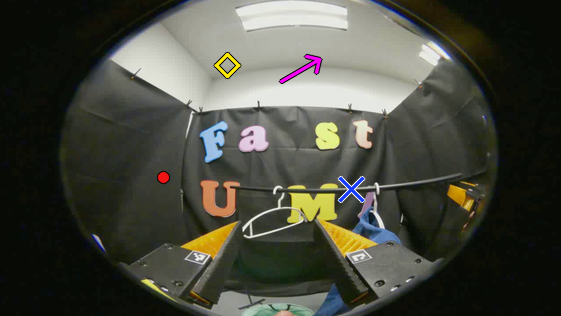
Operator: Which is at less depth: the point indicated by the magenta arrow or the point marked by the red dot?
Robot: The point marked by the red dot is closer to the camera.
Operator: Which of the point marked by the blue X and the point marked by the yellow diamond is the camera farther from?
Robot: The point marked by the yellow diamond, I'd say.
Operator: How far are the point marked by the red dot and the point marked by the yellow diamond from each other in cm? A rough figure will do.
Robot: Estimated: 213 cm.
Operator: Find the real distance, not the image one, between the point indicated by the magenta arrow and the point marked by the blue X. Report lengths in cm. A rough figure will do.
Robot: ~230 cm
